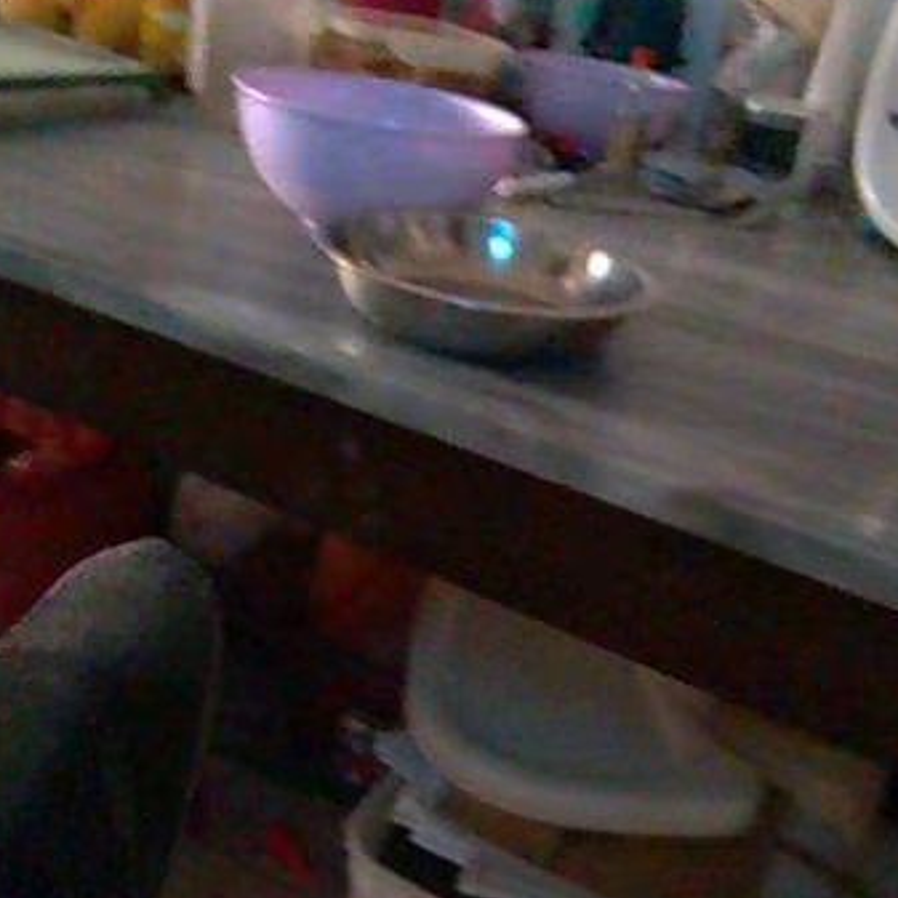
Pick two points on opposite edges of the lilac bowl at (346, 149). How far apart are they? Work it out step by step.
Actual size ≈ 12.9 cm
Opposite edges: (246, 140), (514, 165)
Size in pixels = √((514 - 246)² + (165 - 140)²) = 269 px
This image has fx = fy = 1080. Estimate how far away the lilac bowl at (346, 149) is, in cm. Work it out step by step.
Depth = focal length × actual size / size in pixels = 1080 × 12.9 / 269 = 51.8 cm
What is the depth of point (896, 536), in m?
0.35
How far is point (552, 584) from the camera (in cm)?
41.5
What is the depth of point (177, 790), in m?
0.09
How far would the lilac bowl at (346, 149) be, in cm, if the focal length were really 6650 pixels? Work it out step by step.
Depth = focal length × actual size / size in pixels = 6650 × 12.9 / 269 = 318.9 cm
